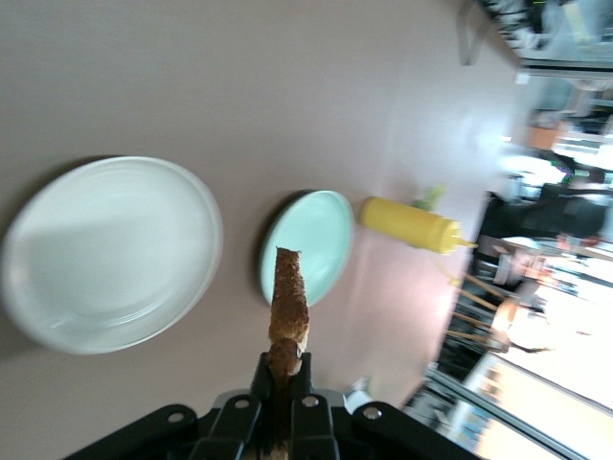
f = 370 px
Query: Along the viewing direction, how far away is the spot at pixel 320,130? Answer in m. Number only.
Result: 0.558
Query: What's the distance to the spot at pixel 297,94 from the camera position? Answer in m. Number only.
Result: 0.500
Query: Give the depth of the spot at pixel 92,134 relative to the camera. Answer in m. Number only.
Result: 0.326
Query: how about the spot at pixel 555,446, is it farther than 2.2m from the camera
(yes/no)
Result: no
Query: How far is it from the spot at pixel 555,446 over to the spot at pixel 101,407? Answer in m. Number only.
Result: 1.261
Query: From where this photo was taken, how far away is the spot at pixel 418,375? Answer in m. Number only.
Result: 1.456
